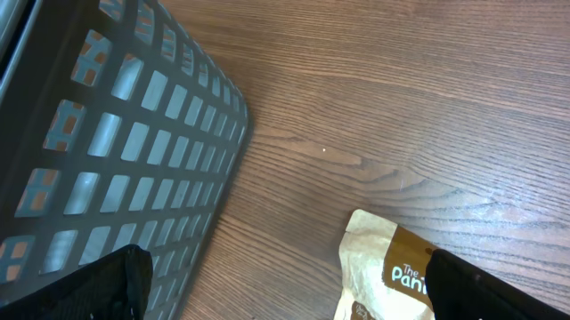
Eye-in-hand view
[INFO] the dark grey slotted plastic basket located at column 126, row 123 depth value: 175 mm
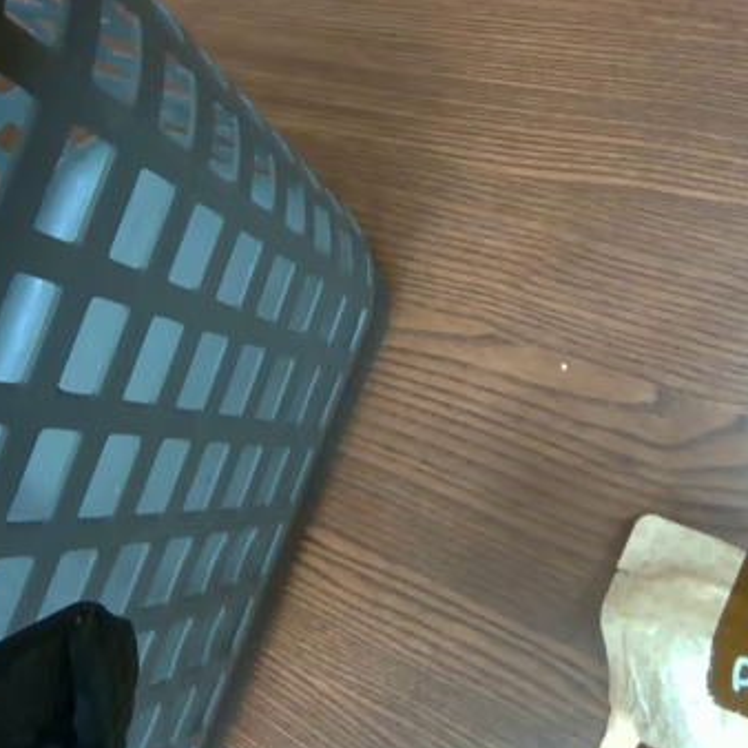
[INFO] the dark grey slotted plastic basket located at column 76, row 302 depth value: 176 mm
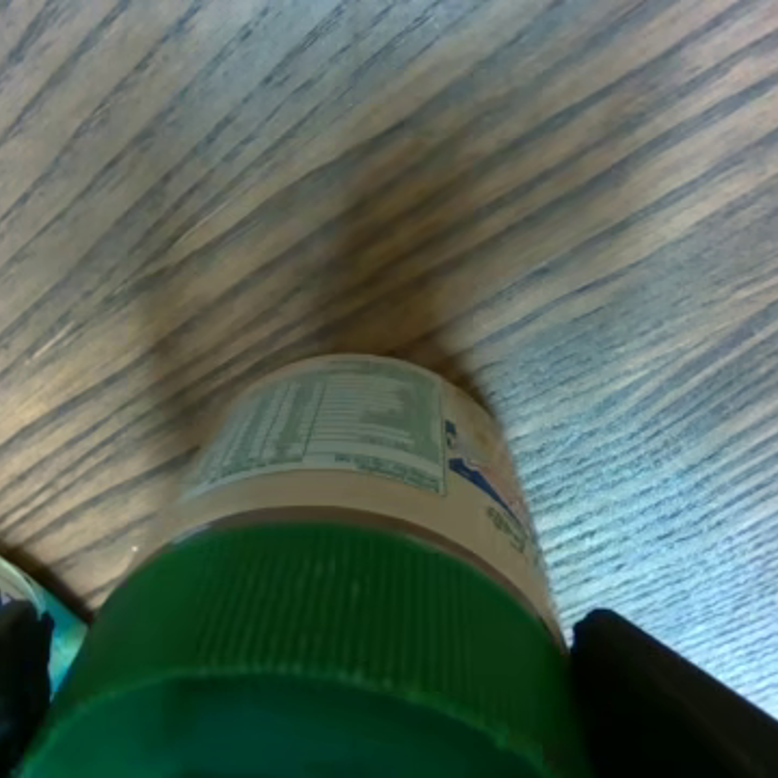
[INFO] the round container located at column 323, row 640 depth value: 64 mm
